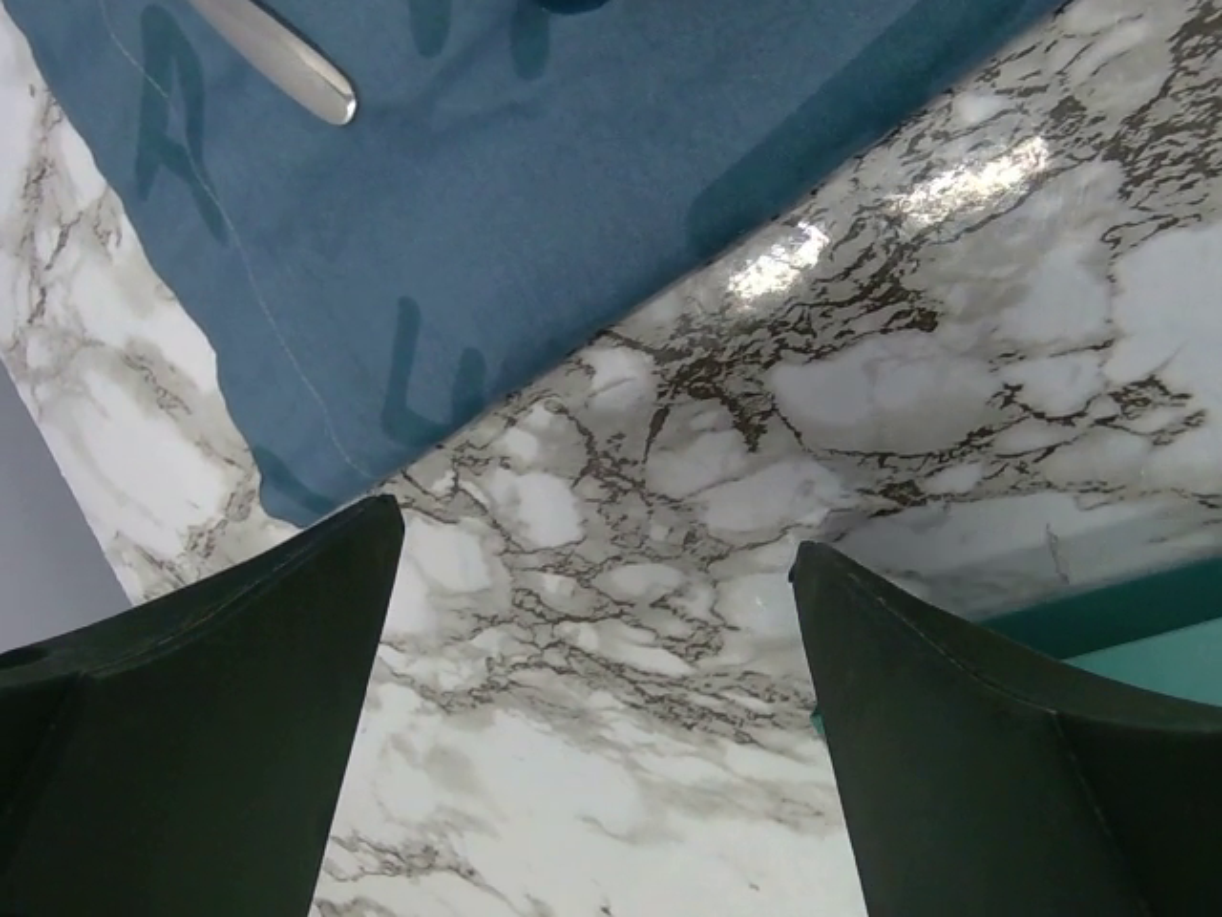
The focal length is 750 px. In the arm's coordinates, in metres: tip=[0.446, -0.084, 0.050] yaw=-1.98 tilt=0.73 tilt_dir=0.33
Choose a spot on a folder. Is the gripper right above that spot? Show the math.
Folder: at (1165, 640)
Going straight down, the gripper lands at: (660, 506)
Error right in the picture ≈ 0.098 m
Error up in the picture ≈ -0.002 m
Picture right, in the arm's axes = (cos(yaw), sin(yaw)) = (cos(-1.98), sin(-1.98)) = (-0.398, -0.917)
Picture up, in the arm's axes = (-sin(yaw), cos(yaw)) = (0.917, -0.398)
Move = error right · picture right + error up · picture up = 0.098 · (-0.398, -0.917) + (-0.002) · (0.917, -0.398) = (-0.041, -0.089) m
New position = tip + move = (0.446, -0.084) + (-0.041, -0.089) = (0.405, -0.173) m
Length of the move = √((-0.041)² + (-0.089)²) = 0.098 m
Lined up (within 0.02 m)? 0.098 ≥ 0.02, so no
